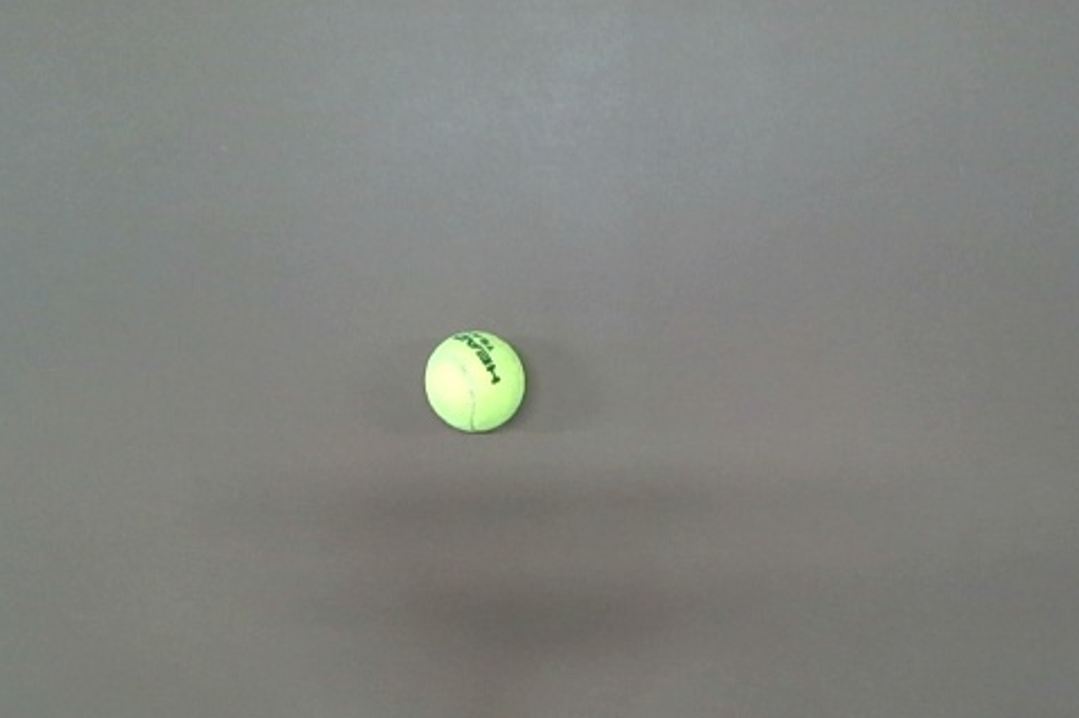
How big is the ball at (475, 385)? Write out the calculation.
Real size ≈ 6.5 cm
Opposite edges: (475, 331), (475, 431)
Size in pixels = 431 − 331 = 100 px
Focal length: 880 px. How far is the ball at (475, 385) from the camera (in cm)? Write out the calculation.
Distance = focal length × real size ÷ size in pixels = 880 × 6.5 ÷ 100 = 57.2 cm
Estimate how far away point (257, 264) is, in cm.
59.7
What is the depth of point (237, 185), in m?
0.584
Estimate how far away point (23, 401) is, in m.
0.623
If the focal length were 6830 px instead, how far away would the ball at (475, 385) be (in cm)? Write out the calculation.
Distance = focal length × real size ÷ size in pixels = 6830 × 6.5 ÷ 100 = 443.9 cm
